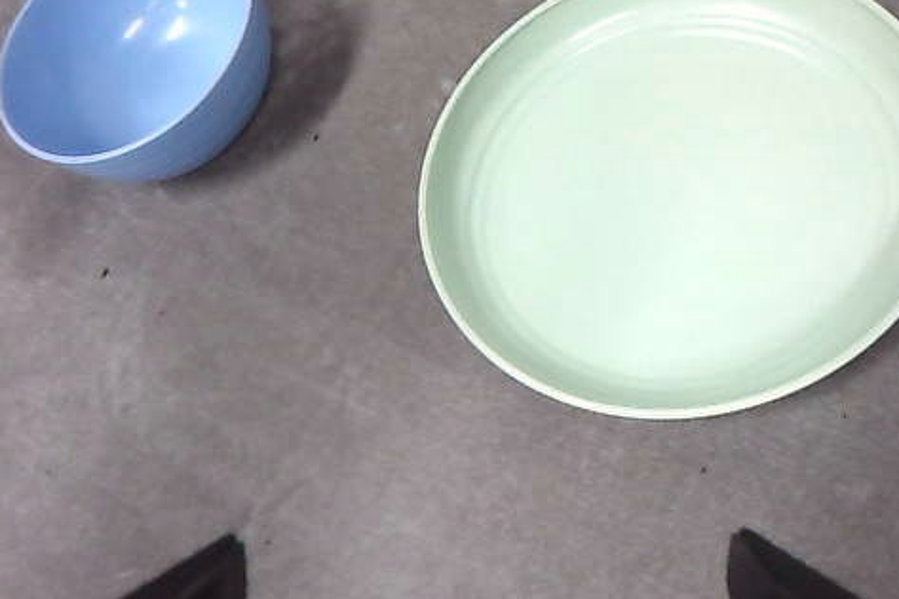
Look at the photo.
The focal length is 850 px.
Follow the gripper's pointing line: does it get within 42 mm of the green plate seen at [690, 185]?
no
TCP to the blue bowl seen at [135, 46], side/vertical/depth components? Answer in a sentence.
In gripper coordinates, the offset from the fingertips to the blue bowl is 182 mm to the left, 60 mm up and 371 mm forward.
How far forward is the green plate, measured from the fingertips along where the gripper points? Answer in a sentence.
The forward distance from the fingertips along the gripper's pointing direction to the green plate is 247 mm.
